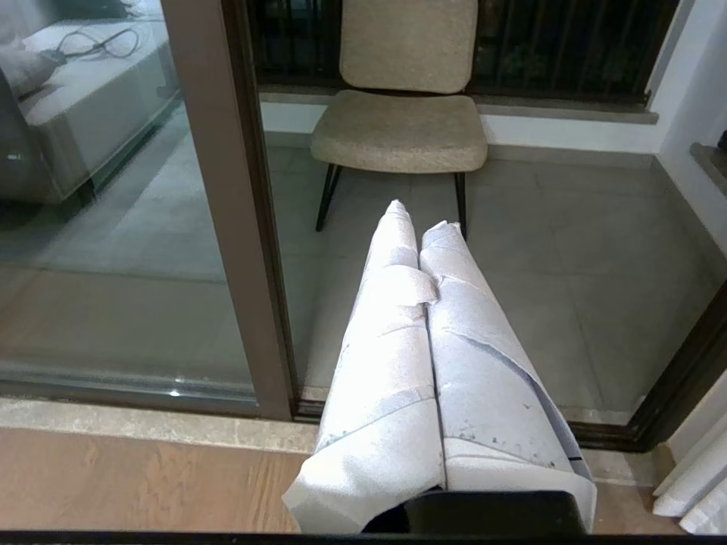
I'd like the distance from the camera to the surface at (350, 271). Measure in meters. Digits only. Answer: 1.77
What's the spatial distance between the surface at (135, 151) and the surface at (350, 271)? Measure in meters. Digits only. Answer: 1.03
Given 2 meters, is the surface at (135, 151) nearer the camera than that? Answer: Yes.
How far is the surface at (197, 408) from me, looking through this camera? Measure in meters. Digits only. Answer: 1.31
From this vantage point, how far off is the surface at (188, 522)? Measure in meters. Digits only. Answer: 1.10
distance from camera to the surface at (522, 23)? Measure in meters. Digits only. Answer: 2.14
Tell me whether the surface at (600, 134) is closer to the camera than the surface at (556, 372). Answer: No.
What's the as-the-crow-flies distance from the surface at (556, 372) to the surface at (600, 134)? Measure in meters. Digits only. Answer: 1.41
